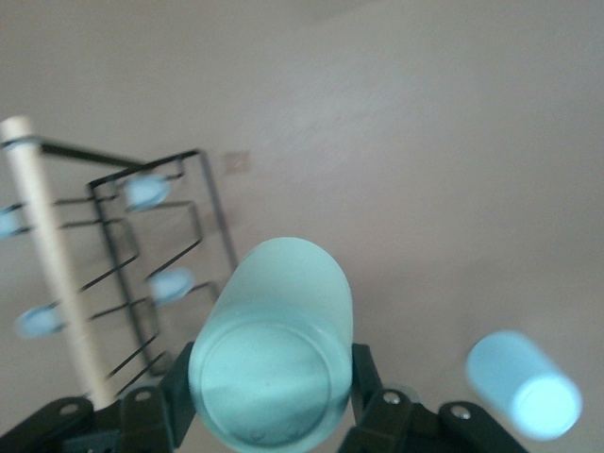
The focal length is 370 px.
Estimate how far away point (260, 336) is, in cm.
11.5
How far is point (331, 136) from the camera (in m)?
0.384
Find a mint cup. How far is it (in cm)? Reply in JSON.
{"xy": [274, 364], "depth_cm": 11.5}
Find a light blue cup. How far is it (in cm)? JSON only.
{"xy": [524, 396], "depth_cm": 31.1}
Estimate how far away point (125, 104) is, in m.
0.392
